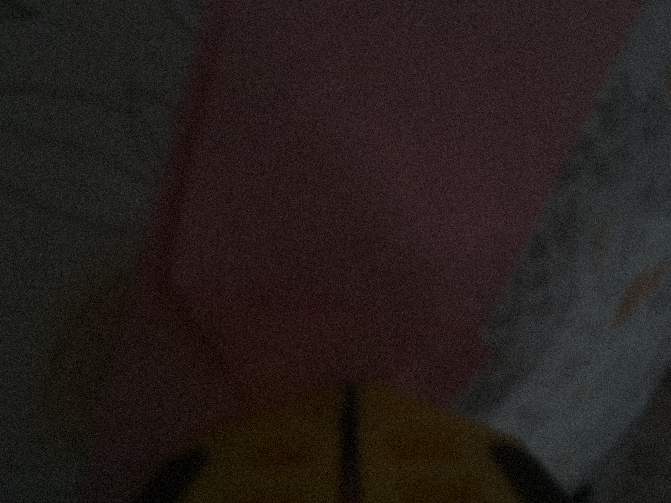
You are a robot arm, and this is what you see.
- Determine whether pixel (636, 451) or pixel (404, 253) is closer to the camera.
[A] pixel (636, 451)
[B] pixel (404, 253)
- B
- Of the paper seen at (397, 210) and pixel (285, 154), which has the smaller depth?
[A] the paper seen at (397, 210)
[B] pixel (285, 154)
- B
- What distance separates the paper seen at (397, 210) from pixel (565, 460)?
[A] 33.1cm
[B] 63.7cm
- A
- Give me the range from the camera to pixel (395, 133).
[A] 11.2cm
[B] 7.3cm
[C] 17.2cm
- B
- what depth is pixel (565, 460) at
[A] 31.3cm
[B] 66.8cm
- A
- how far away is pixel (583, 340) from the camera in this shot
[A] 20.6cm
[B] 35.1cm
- A
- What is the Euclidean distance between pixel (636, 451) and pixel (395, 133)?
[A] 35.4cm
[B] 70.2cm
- B
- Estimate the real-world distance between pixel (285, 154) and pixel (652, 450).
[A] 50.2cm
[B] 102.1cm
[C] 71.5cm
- C
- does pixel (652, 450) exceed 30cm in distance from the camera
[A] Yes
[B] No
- A
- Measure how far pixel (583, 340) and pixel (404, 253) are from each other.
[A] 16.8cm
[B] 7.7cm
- A
